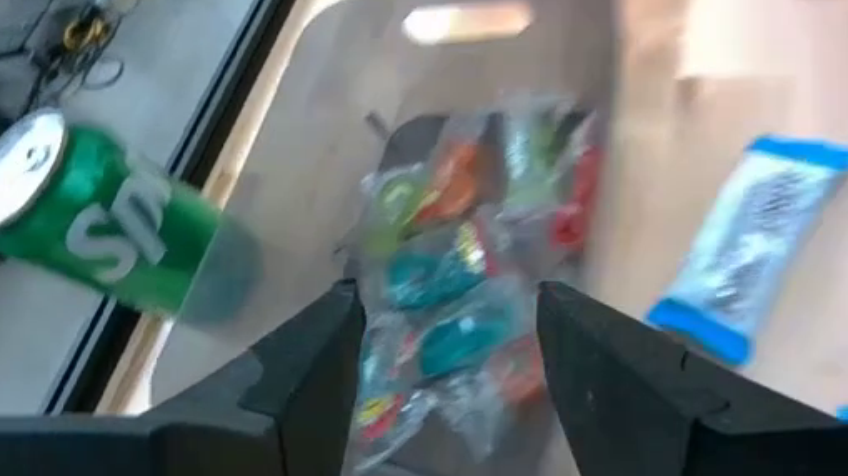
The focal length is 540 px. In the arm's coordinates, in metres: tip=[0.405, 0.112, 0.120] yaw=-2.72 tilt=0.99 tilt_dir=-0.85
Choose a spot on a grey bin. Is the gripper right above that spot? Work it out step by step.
Grey bin: at (532, 40)
Going straight down, the gripper lands at: (560, 422)
Error right in the picture ≈ 0.021 m, ignoring height (the point only appears left of the landing spot because of the viewpoint)
Error up in the picture ≈ 0.143 m
Picture right, in the arm's axes = (cos(yaw), sin(yaw)) = (cos(-2.72), sin(-2.72)) = (-0.912, -0.409)
Picture up, in the arm's axes = (-sin(yaw), cos(yaw)) = (0.409, -0.912)
Move = error right × picture right + error up × picture up = 0.021 × (-0.912, -0.409) + 0.143 × (0.409, -0.912) = (0.039, -0.139) m
New position = tip + move = (0.405, 0.112) + (0.039, -0.139) = (0.444, -0.027) m
Distance to move = √(0.039² + (-0.139)²) = 0.144 m
Lined up (within 0.02 m)? 0.144 ≥ 0.02, so no
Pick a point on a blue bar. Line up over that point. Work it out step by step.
Blue bar: at (753, 245)
Going straight down, the gripper lands at: (560, 422)
Error right in the picture ≈ 0.078 m
Error up in the picture ≈ 0.049 m
Picture right, in the arm's axes = (cos(yaw), sin(yaw)) = (cos(-2.72), sin(-2.72)) = (-0.912, -0.409)
Picture up, in the arm's axes = (-sin(yaw), cos(yaw)) = (0.409, -0.912)
Move = error right × picture right + error up × picture up = 0.078 × (-0.912, -0.409) + 0.049 × (0.409, -0.912) = (-0.051, -0.077) m
New position = tip + move = (0.405, 0.112) + (-0.051, -0.077) = (0.354, 0.035) m
Distance to move = √((-0.051)² + (-0.077)²) = 0.092 m
Already lined up (within 0.02 m)? 0.092 ≥ 0.02, so no
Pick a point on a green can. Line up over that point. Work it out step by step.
Green can: at (89, 230)
Going straight down, the gripper lands at: (560, 422)
Error right in the picture ≈ -0.157 m
Error up in the picture ≈ 0.067 m
Picture right, in the arm's axes = (cos(yaw), sin(yaw)) = (cos(-2.72), sin(-2.72)) = (-0.912, -0.409)
Picture up, in the arm's axes = (-sin(yaw), cos(yaw)) = (0.409, -0.912)
Move = error right × picture right + error up × picture up = -0.157 × (-0.912, -0.409) + 0.067 × (0.409, -0.912) = (0.171, 0.003) m
New position = tip + move = (0.405, 0.112) + (0.171, 0.003) = (0.576, 0.115) m
Distance to move = √(0.171² + 0.003²) = 0.171 m
Already lined up (within 0.02 m)? 0.171 ≥ 0.02, so no
